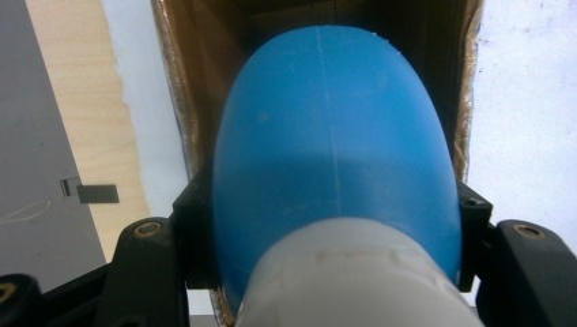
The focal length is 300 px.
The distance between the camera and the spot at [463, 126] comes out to 8.3 cm.
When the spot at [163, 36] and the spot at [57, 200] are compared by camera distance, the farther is the spot at [57, 200].
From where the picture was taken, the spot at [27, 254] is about 113.0 cm away.
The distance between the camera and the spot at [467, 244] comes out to 7.8 cm.
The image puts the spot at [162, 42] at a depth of 9.5 cm.
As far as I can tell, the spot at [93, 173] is 31.5 cm from the camera.
